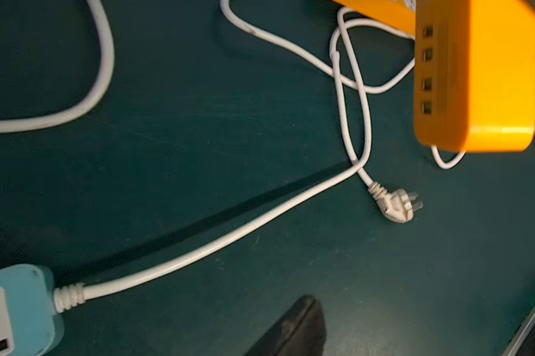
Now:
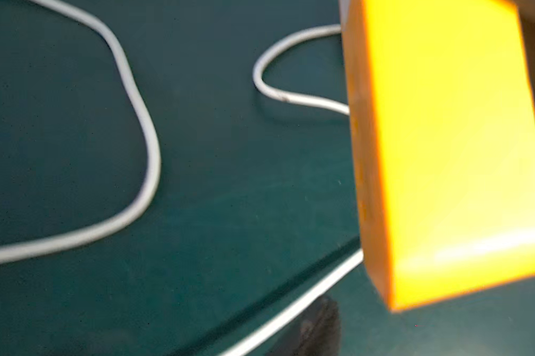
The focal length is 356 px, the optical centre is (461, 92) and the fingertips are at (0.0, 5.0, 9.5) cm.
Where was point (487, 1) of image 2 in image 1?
[525, 11]
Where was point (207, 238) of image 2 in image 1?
[154, 152]
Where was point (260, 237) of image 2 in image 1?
[209, 160]
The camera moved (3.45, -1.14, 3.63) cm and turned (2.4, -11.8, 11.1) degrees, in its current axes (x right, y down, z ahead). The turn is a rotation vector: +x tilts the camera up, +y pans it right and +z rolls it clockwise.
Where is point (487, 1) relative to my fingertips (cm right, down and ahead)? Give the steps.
Match in image 1: (525, 11)
Lens distortion: small
Corrected for the turn = (525, 11) rotated by (-2.4, 11.8, -11.1) degrees = (587, 4)
Shift in x = 587 - 487 = 100 px
Pixels from centre = 587 - 461 = 126 px
Depth = (focal length * move right - pixels from centre * move ahead) / shift = (356 * 3.45 - 126 * 3.63) / 100 = (1228.2 - 457.38) / 100 = 770.82 / 100 = 7.7 cm
Right of the camera = (x - centre x) * depth / focal length = (487 - 461) * 7.7 / 356 = 0.6 cm
Down from the camera = (y - centre y) * depth / focal length = (1 - 92) * 7.7 / 356 = -2.0 cm
Offset = (right, down, depth) - fingertips = (0.6, -2.0, 7.7) - (0.0, 5.0, 9.5) = (0.6, -7.0, -1.8) cm
Between the fingers? no
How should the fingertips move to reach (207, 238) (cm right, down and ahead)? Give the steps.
Match in image 1: (154, 152)
Lens distortion: small
Corrected for the turn = (154, 152) rotated by (-2.4, 11.8, -11.1) degrees = (277, 203)
Shift in x = 277 - 207 = 70 px
Pixels from centre = 277 - 461 = -184 px
Depth = (focal length * move right - pixels from centre * move ahead) / shift = (356 * 3.45 - (-184) * 3.63) / 70 = (1228.2 - (-667.92)) / 70 = 1896.12 / 70 = 27.1 cm
Right of the camera: about -19.3 cm
Down from the camera: about 10.3 cm
Offset = (right, down, depth) - fingertips = (-19.3, 10.3, 27.1) - (0.0, 5.0, 9.5) = (-19.3, 5.3, 17.6) cm
Between the fingers? no
